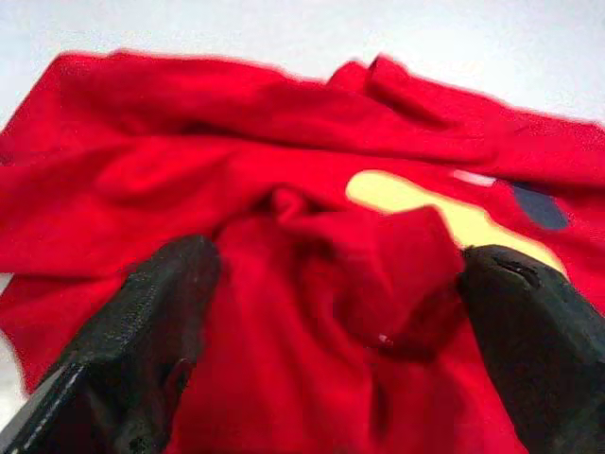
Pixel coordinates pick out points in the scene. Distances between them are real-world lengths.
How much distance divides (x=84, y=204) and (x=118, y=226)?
0.47 inches

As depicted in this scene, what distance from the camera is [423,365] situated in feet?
0.309

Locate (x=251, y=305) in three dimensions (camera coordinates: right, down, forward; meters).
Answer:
(-0.014, 0.020, 0.100)

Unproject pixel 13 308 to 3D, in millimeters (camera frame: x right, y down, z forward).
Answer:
(-78, 22, 103)

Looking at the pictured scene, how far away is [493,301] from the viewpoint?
0.264 feet

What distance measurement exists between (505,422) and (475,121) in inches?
4.81

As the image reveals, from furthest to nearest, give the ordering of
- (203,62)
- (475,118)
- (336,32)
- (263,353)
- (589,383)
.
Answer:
(336,32)
(475,118)
(203,62)
(263,353)
(589,383)

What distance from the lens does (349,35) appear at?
248mm

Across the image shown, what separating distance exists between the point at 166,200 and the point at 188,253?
1.47 inches

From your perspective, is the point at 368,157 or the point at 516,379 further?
the point at 368,157

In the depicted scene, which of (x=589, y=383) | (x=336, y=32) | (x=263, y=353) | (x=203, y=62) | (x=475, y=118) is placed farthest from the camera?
(x=336, y=32)

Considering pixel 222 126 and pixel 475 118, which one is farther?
pixel 475 118

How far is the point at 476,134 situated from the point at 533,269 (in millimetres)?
97

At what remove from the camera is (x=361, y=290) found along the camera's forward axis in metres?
0.091

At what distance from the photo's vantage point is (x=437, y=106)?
16.7 centimetres

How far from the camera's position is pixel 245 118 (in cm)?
12.5

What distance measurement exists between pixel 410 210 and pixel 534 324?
0.131ft

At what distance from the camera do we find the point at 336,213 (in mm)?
103

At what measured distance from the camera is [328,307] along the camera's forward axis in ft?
0.314

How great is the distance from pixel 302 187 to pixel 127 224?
0.173ft

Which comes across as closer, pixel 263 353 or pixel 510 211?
pixel 263 353

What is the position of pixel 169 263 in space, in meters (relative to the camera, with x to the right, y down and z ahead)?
(-0.027, 0.007, 0.077)

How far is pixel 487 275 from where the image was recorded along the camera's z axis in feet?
0.271
